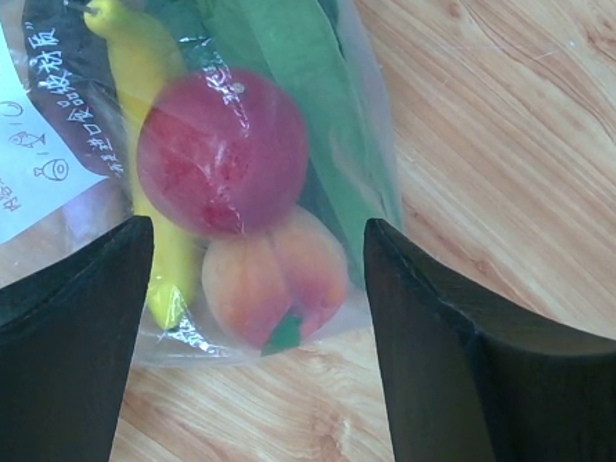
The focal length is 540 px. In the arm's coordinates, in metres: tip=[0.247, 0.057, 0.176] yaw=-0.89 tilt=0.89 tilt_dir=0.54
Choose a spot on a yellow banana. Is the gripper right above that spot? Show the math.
Yellow banana: pixel (143, 53)
Going straight down, the gripper lands at: (233, 212)
Error right in the image ~ -0.037 m
Error up in the image ~ 0.067 m
Image right, in the arm's axes = (cos(yaw), sin(yaw)) = (cos(-0.89), sin(-0.89)) = (0.629, -0.777)
Image up, in the arm's axes = (-sin(yaw), cos(yaw)) = (0.777, 0.629)
Move = error right * image right + error up * image up = -0.037 * (0.629, -0.777) + 0.067 * (0.777, 0.629) = (0.029, 0.071) m
New position = tip + move = (0.247, 0.057) + (0.029, 0.071) = (0.276, 0.128) m
Length of the move = sqrt(0.029**2 + 0.071**2) = 0.077 m
Lined up (within 0.02 m)? 0.077 >= 0.02, so no
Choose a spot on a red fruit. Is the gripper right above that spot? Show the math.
Red fruit: pixel (223, 140)
Going straight down, the gripper lands at: (233, 212)
Error right in the image ~ -0.005 m
Error up in the image ~ 0.029 m
Image right, in the arm's axes = (cos(yaw), sin(yaw)) = (cos(-0.89), sin(-0.89)) = (0.629, -0.777)
Image up, in the arm's axes = (-sin(yaw), cos(yaw)) = (0.777, 0.629)
Move = error right * image right + error up * image up = -0.005 * (0.629, -0.777) + 0.029 * (0.777, 0.629) = (0.019, 0.022) m
New position = tip + move = (0.247, 0.057) + (0.019, 0.022) = (0.266, 0.079) m
Length of the move = sqrt(0.019**2 + 0.022**2) = 0.029 m
Lined up (within 0.02 m)? 0.029 >= 0.02, so no
